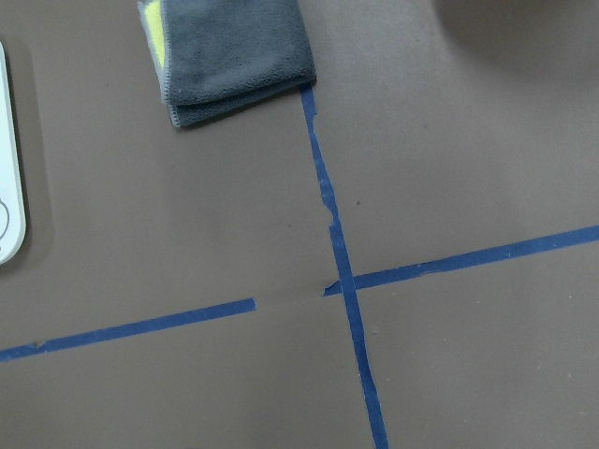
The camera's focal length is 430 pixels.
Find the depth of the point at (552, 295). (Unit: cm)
Relative to the camera, the point at (552, 295) sits at a depth of 29.2 centimetres.
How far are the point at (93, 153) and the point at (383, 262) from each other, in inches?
Between the point at (93, 153) and the point at (383, 262), the distance is 10.2 inches.
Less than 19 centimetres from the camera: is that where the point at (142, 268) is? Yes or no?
no
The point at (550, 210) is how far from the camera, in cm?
The point at (550, 210) sits 29.7 centimetres from the camera.
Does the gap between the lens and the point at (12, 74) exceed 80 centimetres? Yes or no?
no
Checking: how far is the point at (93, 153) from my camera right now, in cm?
The range from the camera to the point at (93, 153) is 37.1 centimetres.
